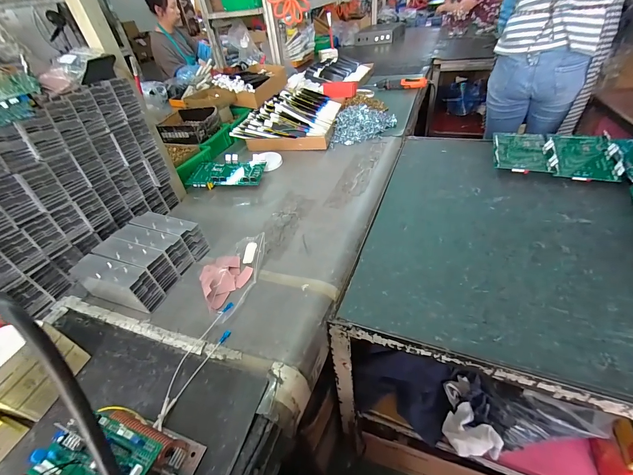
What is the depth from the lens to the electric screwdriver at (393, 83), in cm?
153.3
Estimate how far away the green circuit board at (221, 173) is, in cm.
92.7
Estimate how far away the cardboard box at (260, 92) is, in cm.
134.4
